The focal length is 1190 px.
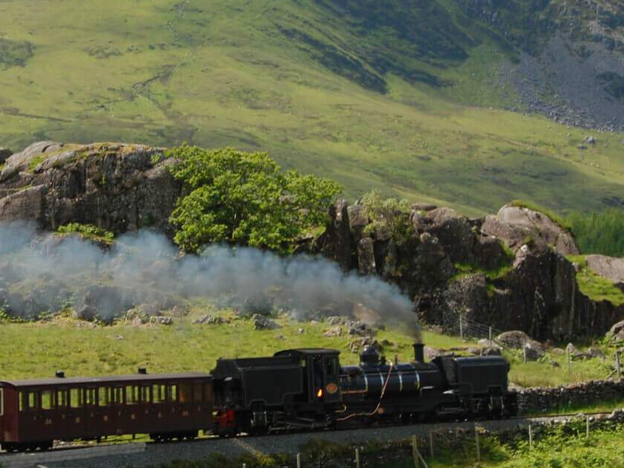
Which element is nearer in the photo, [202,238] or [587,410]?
[587,410]

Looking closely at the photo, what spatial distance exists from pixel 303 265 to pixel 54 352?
56.6 ft

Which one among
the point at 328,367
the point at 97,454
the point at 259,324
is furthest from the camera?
the point at 259,324

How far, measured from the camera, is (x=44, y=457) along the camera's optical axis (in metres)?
41.1

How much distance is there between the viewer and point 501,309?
79638 millimetres

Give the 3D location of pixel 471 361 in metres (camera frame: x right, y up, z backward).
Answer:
(7.25, -5.81, -54.07)

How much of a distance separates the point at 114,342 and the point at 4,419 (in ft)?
74.6

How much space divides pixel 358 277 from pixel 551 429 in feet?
81.5

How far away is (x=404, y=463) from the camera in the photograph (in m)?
47.8

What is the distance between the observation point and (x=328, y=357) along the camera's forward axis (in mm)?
50091

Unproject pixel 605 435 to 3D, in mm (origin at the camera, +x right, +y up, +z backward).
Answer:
(12923, -8841, -52168)

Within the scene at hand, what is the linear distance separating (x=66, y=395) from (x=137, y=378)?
10.2ft

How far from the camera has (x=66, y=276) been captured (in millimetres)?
75799

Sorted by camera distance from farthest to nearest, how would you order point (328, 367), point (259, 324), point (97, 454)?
1. point (259, 324)
2. point (328, 367)
3. point (97, 454)

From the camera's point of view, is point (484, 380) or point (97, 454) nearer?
point (97, 454)

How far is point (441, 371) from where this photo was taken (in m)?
53.7

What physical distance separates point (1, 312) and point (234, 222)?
16.0 meters

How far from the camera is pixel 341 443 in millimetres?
46906

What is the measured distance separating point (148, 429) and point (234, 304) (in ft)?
93.2

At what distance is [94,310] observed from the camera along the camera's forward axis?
7334cm

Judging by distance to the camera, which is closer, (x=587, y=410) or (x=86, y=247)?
(x=587, y=410)

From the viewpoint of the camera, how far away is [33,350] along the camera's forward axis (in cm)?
6277

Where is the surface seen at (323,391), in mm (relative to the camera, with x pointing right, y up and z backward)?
(497, -6554, -49939)
